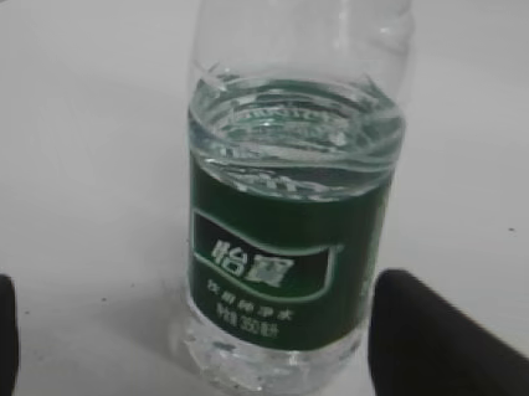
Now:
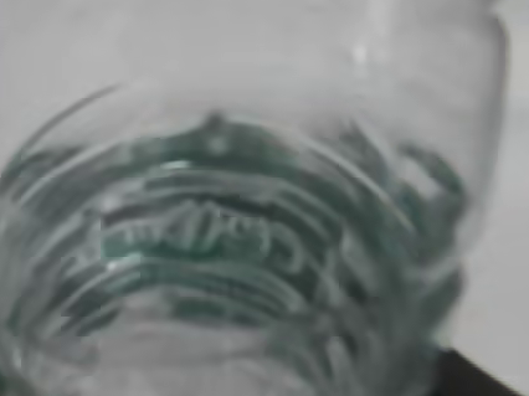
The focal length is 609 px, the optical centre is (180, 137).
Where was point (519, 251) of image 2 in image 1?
out of view
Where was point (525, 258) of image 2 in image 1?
out of view
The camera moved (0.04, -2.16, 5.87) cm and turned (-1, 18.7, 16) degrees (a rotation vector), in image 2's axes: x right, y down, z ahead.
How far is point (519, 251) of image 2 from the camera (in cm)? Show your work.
Same point in image 1: out of view, so can't triangulate
Depth ≈ 22.0 cm
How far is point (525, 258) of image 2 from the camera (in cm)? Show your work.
Same point in image 1: out of view, so can't triangulate
Depth ≈ 21.7 cm
